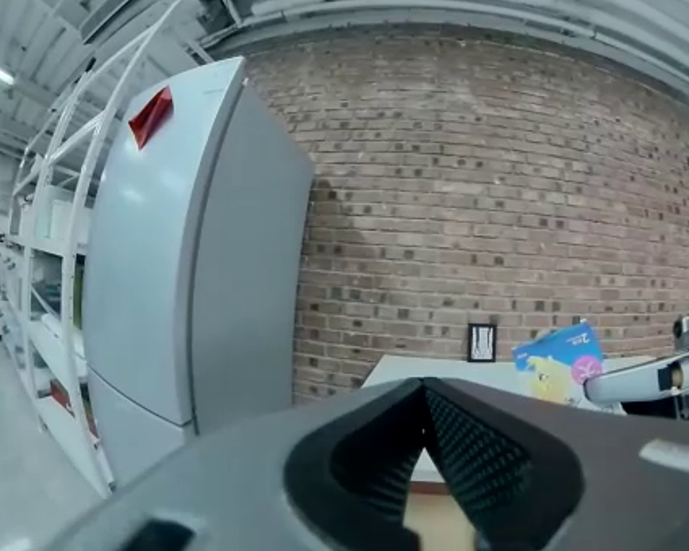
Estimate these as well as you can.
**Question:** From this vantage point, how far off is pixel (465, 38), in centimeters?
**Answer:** About 89.3 centimeters.

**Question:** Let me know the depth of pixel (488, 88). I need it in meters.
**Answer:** Estimated at 0.850 meters.

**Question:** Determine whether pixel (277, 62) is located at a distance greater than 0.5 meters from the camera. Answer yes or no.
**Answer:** Yes.

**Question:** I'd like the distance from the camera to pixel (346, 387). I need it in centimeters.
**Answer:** I'd estimate 98.7 centimeters.

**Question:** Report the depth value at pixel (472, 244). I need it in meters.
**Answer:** Estimated at 0.858 meters.

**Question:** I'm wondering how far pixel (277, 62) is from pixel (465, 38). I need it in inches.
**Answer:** 44.1 inches

